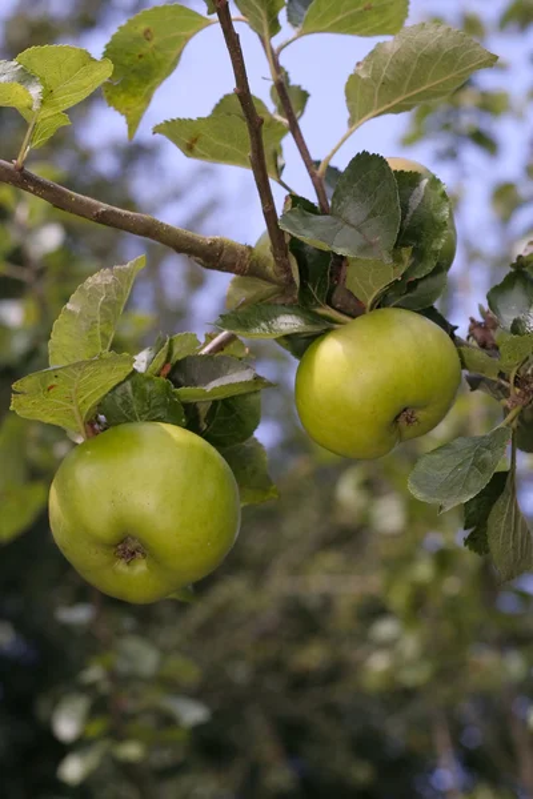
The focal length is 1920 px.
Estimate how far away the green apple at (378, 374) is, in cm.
81.3
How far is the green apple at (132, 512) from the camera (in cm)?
80.0
